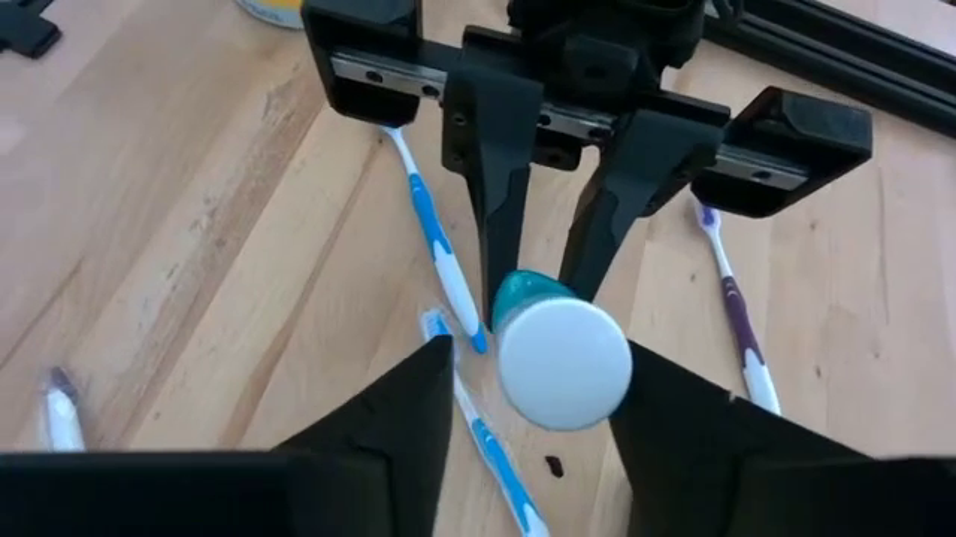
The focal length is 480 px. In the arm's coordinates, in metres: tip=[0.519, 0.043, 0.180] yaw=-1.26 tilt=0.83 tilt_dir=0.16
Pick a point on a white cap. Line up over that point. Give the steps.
White cap: at (562, 349)
Going straight down, the gripper lands at: (527, 352)
Offset right in the picture ≈ -0.003 m
Offset up in the picture ≈ -0.009 m
Picture right, in the arm's axes = (cos(yaw), sin(yaw)) = (cos(-1.26), sin(-1.26)) = (0.306, -0.952)
Picture up, in the arm's axes = (-sin(yaw), cos(yaw)) = (0.952, 0.306)
Move = offset right × picture right + offset up × picture up = -0.003 × (0.306, -0.952) + (-0.009) × (0.952, 0.306) = (-0.009, 0.000) m
Target = tip + move = (0.519, 0.043) + (-0.009, 0.000) = (0.510, 0.043) m
Distance to move = √((-0.009)² + 0.000²) = 0.009 m
Lined up before the move (within 0.02 m)? 0.009 < 0.02, so yes
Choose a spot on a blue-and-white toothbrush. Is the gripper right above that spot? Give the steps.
Blue-and-white toothbrush: at (516, 494)
Going straight down, the gripper lands at: (527, 352)
Offset right in the picture ≈ 0.035 m (as if seen from straight overhead; perspective puts the point's pixel left of the landing spot)
Offset up in the picture ≈ -0.025 m
Picture right, in the arm's axes = (cos(yaw), sin(yaw)) = (cos(-1.26), sin(-1.26)) = (0.306, -0.952)
Picture up, in the arm's axes = (-sin(yaw), cos(yaw)) = (0.952, 0.306)
Move = offset right × picture right + offset up × picture up = 0.035 × (0.306, -0.952) + (-0.025) × (0.952, 0.306) = (-0.013, -0.041) m
Target = tip + move = (0.519, 0.043) + (-0.013, -0.041) = (0.506, 0.002) m
Distance to move = √((-0.013)² + (-0.041)²) = 0.043 m
Lined up (within 0.02 m)? 0.043 ≥ 0.02, so no
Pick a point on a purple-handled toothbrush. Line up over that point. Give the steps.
Purple-handled toothbrush: at (758, 379)
Going straight down, the gripper lands at: (527, 352)
Offset right in the picture ≈ 0.190 m
Offset up in the picture ≈ 0.040 m (as if seen from straight overhead; perspective puts the point's pixel below the landing spot)
Picture right, in the arm's axes = (cos(yaw), sin(yaw)) = (cos(-1.26), sin(-1.26)) = (0.306, -0.952)
Picture up, in the arm's axes = (-sin(yaw), cos(yaw)) = (0.952, 0.306)
Move = offset right × picture right + offset up × picture up = 0.190 × (0.306, -0.952) + 0.040 × (0.952, 0.306) = (0.096, -0.169) m
Target = tip + move = (0.519, 0.043) + (0.096, -0.169) = (0.615, -0.126) m
Distance to move = √(0.096² + (-0.169)²) = 0.194 m
Lined up before the move (within 0.02 m)? 0.194 ≥ 0.02, so no
